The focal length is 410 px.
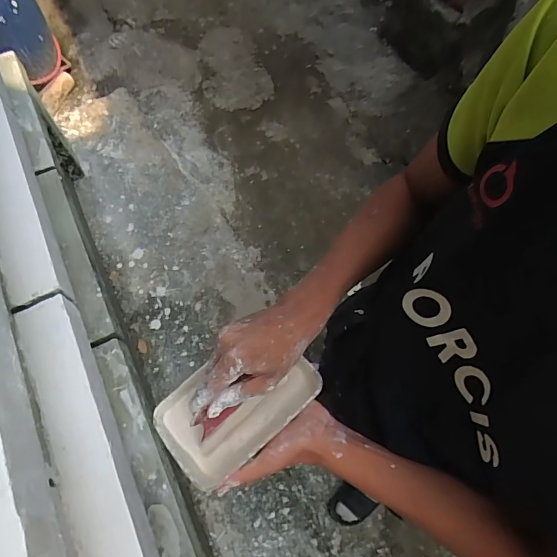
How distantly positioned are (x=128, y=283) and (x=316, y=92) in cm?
134.2

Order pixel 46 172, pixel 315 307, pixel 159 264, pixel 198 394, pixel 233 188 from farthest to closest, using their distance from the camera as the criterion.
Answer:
pixel 233 188
pixel 159 264
pixel 46 172
pixel 315 307
pixel 198 394

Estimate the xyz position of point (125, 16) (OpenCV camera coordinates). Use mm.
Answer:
(-871, -1495, 2339)

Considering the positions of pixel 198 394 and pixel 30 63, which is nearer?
pixel 198 394

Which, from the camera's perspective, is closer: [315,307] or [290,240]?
[315,307]

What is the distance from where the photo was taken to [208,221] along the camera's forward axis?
1810 mm

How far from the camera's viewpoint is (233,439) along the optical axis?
0.45 meters

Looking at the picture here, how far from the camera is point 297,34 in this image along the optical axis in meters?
2.25

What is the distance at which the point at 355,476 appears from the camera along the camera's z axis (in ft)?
1.41

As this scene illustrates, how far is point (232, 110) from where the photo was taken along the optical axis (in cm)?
207.8

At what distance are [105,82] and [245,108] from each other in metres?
0.77

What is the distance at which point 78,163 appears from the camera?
6.163 ft

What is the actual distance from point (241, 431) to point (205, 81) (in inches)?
83.06

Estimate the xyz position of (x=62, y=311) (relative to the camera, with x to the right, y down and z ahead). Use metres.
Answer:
(-0.416, 0.064, 0.789)

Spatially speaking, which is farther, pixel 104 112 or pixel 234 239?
pixel 104 112

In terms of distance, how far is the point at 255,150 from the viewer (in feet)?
6.49

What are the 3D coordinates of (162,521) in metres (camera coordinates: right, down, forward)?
(-0.250, 0.522, 0.879)

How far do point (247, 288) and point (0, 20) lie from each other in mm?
1452

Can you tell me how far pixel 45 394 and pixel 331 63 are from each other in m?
2.05

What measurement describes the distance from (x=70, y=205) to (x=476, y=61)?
1.59 metres

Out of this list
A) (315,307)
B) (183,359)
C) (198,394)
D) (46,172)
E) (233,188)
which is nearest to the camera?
(198,394)

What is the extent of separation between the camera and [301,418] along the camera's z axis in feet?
1.47

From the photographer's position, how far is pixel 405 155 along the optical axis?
1.83 meters
